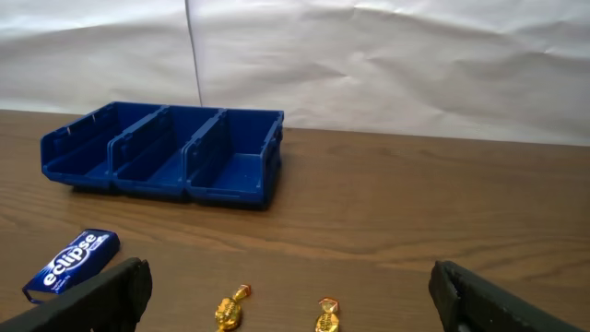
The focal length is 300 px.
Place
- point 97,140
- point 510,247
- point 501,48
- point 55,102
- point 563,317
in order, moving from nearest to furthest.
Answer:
point 563,317
point 510,247
point 97,140
point 501,48
point 55,102

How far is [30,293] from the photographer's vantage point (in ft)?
0.866

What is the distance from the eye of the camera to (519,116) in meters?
0.549

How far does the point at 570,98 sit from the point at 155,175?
706 mm

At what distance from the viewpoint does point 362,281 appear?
0.982 feet

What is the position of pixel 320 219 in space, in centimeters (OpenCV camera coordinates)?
(3.4, 6.4, 37.9)

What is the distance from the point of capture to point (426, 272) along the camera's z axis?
31.0 centimetres

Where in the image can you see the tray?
(233, 184)

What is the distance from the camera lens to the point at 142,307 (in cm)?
9.4

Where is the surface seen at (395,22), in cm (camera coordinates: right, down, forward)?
(16.7, -24.0, 49.3)

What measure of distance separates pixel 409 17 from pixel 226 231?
0.437 meters

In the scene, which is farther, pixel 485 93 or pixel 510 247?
pixel 485 93

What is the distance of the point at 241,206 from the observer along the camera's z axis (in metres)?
0.392

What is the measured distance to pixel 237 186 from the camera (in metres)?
0.435

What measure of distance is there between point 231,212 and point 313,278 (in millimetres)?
142

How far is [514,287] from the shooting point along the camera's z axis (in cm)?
29.5

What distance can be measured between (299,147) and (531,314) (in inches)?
19.34

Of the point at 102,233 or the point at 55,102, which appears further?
the point at 55,102
